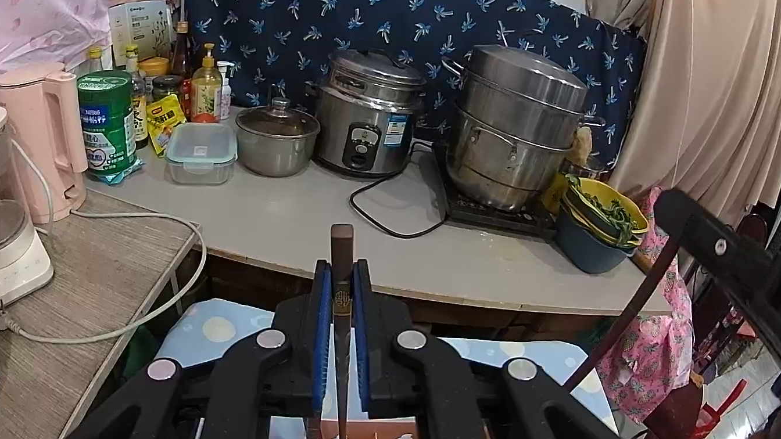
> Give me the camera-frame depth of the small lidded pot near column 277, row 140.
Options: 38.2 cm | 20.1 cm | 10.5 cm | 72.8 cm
72.8 cm
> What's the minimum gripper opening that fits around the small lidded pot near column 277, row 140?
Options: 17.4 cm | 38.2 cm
17.4 cm
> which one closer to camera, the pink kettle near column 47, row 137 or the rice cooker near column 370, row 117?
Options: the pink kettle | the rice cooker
the pink kettle
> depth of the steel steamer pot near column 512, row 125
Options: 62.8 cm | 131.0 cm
62.8 cm
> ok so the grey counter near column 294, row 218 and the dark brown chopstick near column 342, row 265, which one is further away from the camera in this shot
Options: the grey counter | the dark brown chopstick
the grey counter
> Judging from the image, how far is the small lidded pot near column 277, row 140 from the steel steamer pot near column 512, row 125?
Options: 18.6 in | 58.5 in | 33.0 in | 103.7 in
18.6 in
